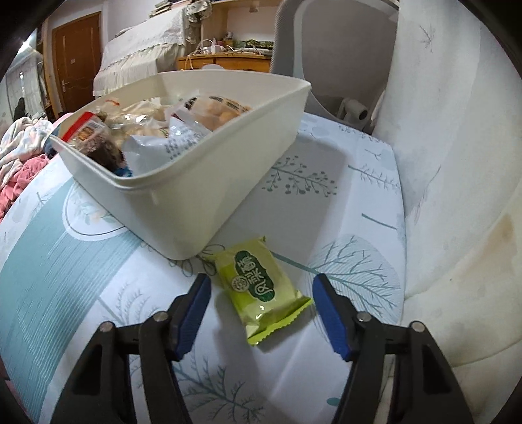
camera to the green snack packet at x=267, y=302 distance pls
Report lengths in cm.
11.7 centimetres
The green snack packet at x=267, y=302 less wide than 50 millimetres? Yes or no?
yes
